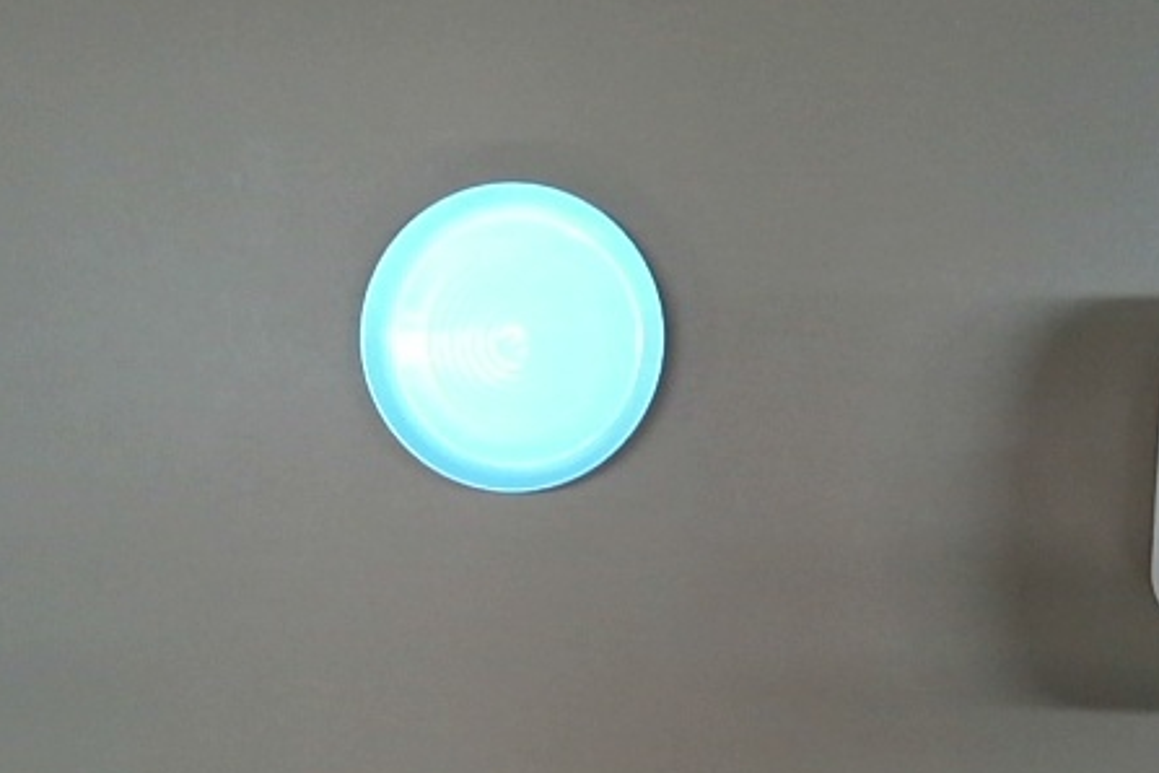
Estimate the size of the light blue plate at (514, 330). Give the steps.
Actual size ≈ 18.5 cm
Edge pixels: (512, 185), (512, 491)
Size in pixels = 491 - 185 = 306 px
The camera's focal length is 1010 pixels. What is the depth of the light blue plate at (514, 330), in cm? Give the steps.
Distance from the camera = focal length · actual size / size in pixels = 1010 · 18.5 / 306 = 61.1 cm
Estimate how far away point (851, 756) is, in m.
0.649
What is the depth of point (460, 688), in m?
0.654
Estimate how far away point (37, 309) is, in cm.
63.9
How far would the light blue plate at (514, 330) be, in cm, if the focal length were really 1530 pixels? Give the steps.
Distance from the camera = focal length · actual size / size in pixels = 1530 · 18.5 / 306 = 92.5 cm
